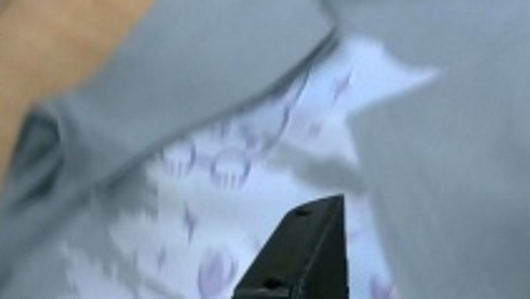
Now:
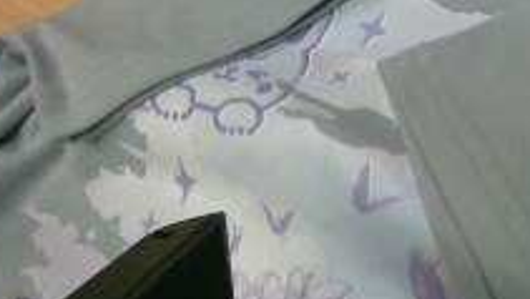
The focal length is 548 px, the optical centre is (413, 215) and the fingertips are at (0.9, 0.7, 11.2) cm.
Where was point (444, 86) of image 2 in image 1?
[398, 137]
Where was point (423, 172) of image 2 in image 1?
[379, 211]
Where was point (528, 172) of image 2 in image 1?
[461, 210]
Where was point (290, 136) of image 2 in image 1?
[273, 181]
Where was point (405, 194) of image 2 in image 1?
[365, 229]
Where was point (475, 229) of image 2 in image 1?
[419, 259]
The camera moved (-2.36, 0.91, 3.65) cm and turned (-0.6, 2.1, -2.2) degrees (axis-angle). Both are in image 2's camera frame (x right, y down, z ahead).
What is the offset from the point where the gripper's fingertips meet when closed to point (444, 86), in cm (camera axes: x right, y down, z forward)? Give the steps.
In image 1: (398, 137)
Lens distortion: small
Without the rotation = (398, 137) rotated by (0.6, -2.1, 2.2) degrees = (381, 130)
Shift in x = 381 - 444 = -63 px
Pixels from centre = 381 - 413 = -32 px
Depth = (focal length × move right - pixels from centre × move ahead) / shift = (548 × (-2.36) - (-32) × 3.65) / (-63) = (-1293.28 - (-116.8)) / (-63) = -1176.48 / (-63) = 18.7 cm
Right of the camera = (x - centre x) × depth / focal length = (444 - 413) × 18.7 / 548 = 1.1 cm
Down from the camera = (y - centre y) × depth / focal length = (86 - 215) × 18.7 / 548 = -4.4 cm
Offset = (right, down, depth) - fingertips = (1.1, -4.4, 18.7) - (0.9, 0.7, 11.2) = (0.2, -5.1, 7.5) cm
If I closed now, would that point be between the fingertips? no
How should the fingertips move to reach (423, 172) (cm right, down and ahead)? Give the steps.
In image 1: (379, 211)
Lens distortion: small
Without the rotation = (379, 211) rotated by (0.6, -2.1, 2.2) degrees = (359, 204)
Shift in x = 359 - 423 = -64 px
Pixels from centre = 359 - 413 = -54 px
Depth = (focal length × move right - pixels from centre × move ahead) / shift = (548 × (-2.36) - (-54) × 3.65) / (-64) = (-1293.28 - (-197.1)) / (-64) = -1096.18 / (-64) = 17.1 cm
Right of the camera = (x - centre x) × depth / focal length = (423 - 413) × 17.1 / 548 = 0.3 cm
Down from the camera = (y - centre y) × depth / focal length = (172 - 215) × 17.1 / 548 = -1.3 cm
Offset = (right, down, depth) - fingertips = (0.3, -1.3, 17.1) - (0.9, 0.7, 11.2) = (-0.6, -2.0, 5.9) cm
If I closed now, would that point be between the fingertips? no
